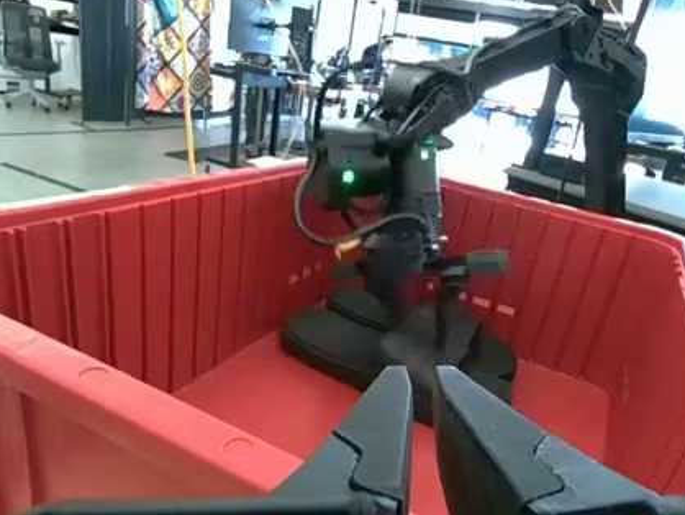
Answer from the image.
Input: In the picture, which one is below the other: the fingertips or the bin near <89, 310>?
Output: The fingertips.
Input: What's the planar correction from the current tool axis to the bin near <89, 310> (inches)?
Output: 8.1 in to the left, 3.2 in down.
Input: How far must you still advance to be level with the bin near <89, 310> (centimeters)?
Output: Roughly 24.0 cm.
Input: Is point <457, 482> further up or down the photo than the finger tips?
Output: Down.
